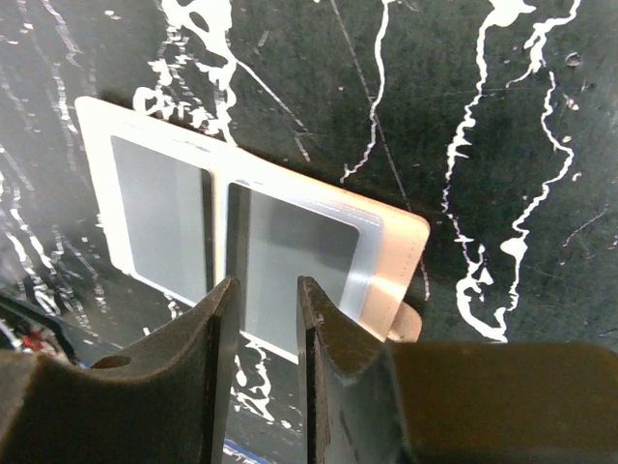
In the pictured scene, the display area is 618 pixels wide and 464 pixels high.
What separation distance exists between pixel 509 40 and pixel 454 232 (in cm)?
5.9

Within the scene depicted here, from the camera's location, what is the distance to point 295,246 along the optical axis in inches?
6.49

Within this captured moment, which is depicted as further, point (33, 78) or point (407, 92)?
point (33, 78)

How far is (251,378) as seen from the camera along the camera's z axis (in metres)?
0.26

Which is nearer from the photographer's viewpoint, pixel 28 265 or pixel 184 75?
pixel 184 75

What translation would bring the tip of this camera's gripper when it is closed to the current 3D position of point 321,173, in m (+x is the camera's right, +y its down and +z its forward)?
(0.020, -0.040, 0.002)

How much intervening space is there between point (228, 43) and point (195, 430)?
0.12m

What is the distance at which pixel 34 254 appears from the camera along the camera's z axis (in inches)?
12.28

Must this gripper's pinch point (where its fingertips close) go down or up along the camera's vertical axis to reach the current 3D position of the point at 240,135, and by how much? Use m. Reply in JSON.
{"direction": "up", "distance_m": 0.056}

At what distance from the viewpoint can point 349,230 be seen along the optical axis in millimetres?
152

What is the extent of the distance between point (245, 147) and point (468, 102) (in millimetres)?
81

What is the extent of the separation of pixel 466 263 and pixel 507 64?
6.4cm

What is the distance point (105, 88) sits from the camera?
0.580ft

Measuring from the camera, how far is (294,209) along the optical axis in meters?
0.16

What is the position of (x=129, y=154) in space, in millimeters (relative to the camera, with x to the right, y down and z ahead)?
(-78, -34, 179)

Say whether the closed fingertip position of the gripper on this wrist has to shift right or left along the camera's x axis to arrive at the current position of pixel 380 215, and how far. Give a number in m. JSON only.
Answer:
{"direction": "right", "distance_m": 0.040}

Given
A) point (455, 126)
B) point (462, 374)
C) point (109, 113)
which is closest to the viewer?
point (462, 374)

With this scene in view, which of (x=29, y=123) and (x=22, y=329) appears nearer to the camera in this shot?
(x=29, y=123)

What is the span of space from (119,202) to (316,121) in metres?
0.12

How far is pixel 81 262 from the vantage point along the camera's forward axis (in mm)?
279

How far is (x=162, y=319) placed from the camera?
0.27 metres

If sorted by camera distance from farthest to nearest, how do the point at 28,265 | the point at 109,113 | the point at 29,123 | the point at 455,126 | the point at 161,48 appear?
the point at 28,265 → the point at 29,123 → the point at 109,113 → the point at 161,48 → the point at 455,126

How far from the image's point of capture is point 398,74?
0.12 meters

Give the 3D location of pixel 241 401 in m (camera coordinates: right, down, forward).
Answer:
(-0.046, 0.115, 0.281)

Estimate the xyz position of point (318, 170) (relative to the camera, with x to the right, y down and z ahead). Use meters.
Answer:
(0.003, -0.022, 0.151)

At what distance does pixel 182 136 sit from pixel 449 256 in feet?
0.37

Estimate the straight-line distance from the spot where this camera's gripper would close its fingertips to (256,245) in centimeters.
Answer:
2.9
